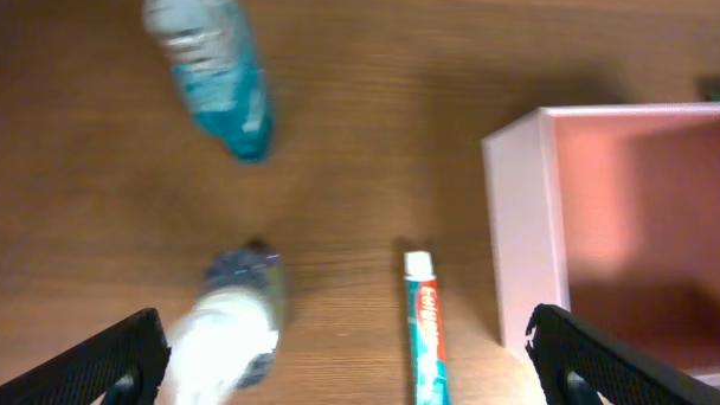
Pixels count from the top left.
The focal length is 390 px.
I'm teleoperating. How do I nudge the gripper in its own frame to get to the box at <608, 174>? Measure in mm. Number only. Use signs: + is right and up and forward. +244, -73, +265
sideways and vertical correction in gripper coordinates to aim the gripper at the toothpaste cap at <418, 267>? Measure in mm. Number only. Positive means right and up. +56, -126
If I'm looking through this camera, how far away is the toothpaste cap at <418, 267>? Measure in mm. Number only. 323
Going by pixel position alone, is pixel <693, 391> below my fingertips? yes
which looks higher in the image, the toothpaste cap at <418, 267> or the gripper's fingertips the toothpaste cap at <418, 267>
